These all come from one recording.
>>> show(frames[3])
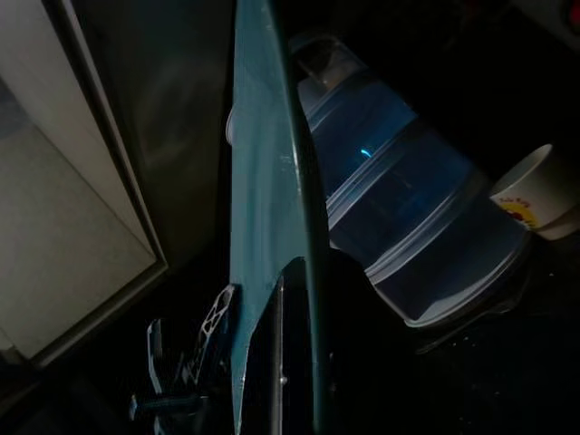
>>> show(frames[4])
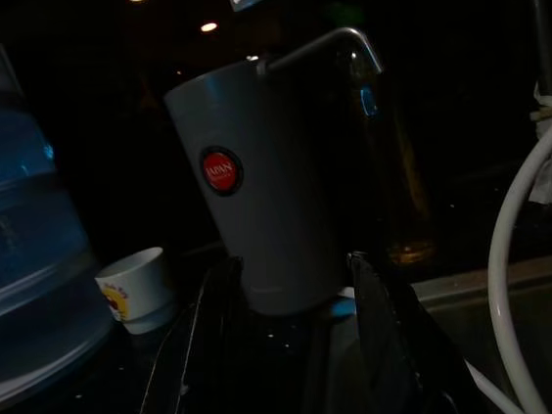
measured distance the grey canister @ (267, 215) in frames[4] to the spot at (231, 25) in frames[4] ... 9.7 in.
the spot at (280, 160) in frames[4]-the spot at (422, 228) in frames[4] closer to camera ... The spot at (280, 160) in frames[4].
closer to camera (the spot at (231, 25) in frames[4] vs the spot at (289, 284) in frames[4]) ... The spot at (289, 284) in frames[4].
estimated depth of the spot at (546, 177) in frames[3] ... 16.2 in.
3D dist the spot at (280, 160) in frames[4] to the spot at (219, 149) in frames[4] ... 2.2 in.
